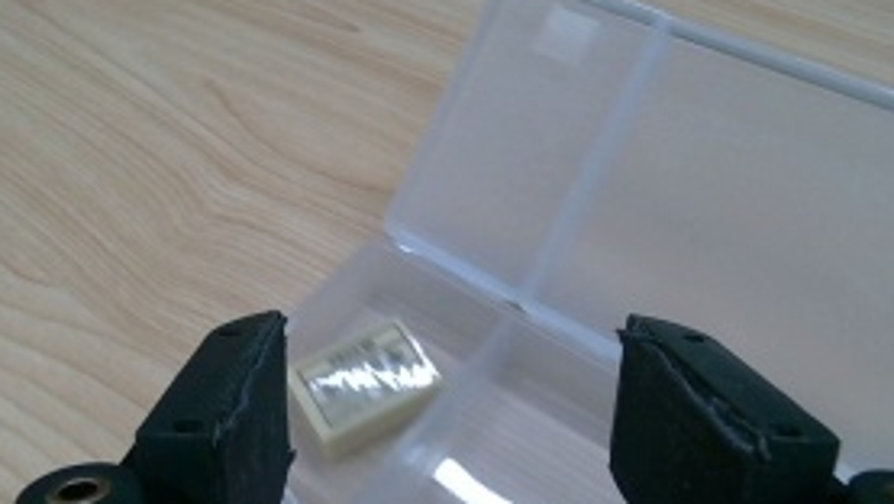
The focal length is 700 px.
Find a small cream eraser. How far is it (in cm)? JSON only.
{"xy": [359, 386], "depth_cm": 17.9}
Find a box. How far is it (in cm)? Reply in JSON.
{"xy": [666, 176], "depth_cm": 15.7}
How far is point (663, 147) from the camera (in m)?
0.16
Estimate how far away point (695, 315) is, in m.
0.16
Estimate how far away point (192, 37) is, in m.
0.27
